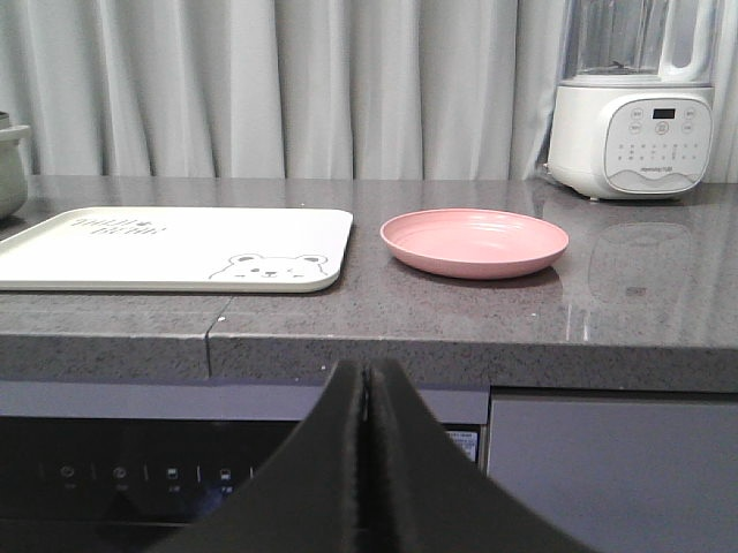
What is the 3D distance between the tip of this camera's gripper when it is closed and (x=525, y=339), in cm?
33.9

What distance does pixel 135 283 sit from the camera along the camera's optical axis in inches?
20.43

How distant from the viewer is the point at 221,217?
764 millimetres

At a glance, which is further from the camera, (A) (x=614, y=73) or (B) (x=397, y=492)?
(A) (x=614, y=73)

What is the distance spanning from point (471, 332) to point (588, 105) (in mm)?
517

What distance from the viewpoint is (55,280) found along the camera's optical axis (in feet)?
1.706

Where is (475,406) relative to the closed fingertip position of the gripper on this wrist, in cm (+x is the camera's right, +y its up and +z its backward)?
(8.6, -8.7, -33.8)

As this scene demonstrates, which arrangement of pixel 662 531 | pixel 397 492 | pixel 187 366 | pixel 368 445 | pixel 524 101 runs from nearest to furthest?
pixel 397 492 < pixel 368 445 < pixel 187 366 < pixel 662 531 < pixel 524 101

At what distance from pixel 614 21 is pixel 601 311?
0.563 m

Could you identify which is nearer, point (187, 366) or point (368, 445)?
point (368, 445)

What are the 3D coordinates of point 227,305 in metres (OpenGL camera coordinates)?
(-0.120, -0.040, -0.493)

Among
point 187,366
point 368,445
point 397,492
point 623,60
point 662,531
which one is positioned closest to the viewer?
point 397,492

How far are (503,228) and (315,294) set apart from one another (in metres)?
0.262

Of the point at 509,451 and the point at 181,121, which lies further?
the point at 181,121

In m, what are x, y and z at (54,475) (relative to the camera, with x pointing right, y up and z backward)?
(-0.277, -0.191, -0.513)

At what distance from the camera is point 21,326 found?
17.92 inches

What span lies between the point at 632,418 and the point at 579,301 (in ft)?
0.343

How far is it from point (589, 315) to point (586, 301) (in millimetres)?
31

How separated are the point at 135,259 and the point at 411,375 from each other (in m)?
0.323

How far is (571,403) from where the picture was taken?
453 mm

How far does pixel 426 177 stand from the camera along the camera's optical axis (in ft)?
3.437

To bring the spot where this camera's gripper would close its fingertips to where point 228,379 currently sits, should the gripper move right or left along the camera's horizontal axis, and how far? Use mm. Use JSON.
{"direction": "left", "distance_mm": 111}

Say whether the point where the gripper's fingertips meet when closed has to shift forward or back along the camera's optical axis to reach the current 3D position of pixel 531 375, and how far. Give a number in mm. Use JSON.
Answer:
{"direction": "forward", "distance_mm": 321}

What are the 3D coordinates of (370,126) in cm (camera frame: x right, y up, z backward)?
(0.5, 24.0, -103.0)

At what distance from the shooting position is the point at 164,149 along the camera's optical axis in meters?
1.056

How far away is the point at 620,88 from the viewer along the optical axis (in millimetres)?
786

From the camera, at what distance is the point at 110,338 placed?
1.455 feet
